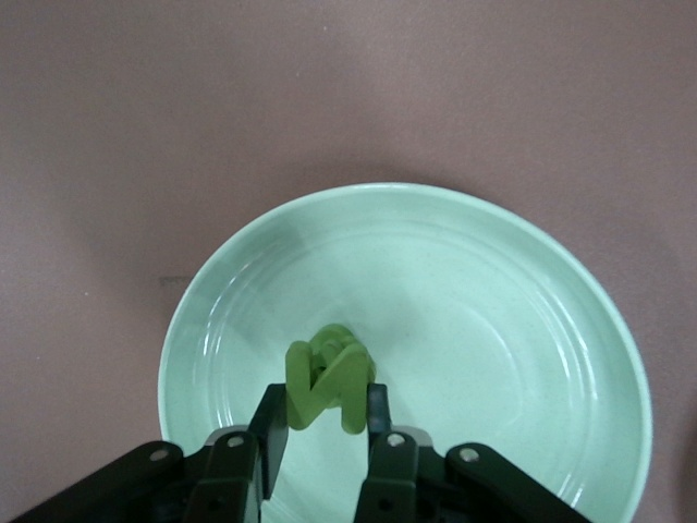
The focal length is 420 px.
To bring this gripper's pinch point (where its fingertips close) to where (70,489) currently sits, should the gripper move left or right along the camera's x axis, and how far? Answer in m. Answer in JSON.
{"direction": "left", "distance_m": 0.054}

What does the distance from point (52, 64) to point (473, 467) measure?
0.240 metres

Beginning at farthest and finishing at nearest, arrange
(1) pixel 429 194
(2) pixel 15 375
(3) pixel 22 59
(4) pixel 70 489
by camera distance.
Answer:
(2) pixel 15 375 > (3) pixel 22 59 > (1) pixel 429 194 > (4) pixel 70 489

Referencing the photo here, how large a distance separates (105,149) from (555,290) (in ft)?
0.687

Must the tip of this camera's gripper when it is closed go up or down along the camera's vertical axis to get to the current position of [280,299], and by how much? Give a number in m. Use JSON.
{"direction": "up", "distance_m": 0.047}

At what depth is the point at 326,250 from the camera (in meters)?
0.182

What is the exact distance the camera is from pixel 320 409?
15.9cm

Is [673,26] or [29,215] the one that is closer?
[673,26]

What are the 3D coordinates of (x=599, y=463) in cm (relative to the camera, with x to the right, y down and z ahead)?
(10.0, 8.0, 17.0)

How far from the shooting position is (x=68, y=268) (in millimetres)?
212

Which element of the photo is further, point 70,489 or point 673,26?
point 673,26

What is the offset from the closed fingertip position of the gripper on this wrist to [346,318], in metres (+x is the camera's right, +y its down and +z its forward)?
(0.008, -0.039, 0.024)

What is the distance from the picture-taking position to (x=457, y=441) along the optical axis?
0.624ft

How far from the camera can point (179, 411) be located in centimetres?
19.0

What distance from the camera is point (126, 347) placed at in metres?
0.214

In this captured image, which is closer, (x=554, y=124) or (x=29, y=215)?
(x=554, y=124)

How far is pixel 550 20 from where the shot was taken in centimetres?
16.0

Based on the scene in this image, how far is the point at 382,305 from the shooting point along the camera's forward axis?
185 mm

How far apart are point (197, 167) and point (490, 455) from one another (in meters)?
0.165

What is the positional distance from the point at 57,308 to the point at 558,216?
0.245 meters

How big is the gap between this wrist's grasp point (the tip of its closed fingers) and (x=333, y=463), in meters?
0.052

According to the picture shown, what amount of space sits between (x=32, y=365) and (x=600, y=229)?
0.287m

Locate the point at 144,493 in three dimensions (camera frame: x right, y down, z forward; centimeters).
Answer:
(-4.9, 5.4, 9.9)

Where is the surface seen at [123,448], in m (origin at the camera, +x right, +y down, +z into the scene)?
(-0.123, 0.098, 0.225)

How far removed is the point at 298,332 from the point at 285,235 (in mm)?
47

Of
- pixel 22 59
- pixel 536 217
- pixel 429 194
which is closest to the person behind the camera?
pixel 429 194

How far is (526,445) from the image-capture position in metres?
0.184
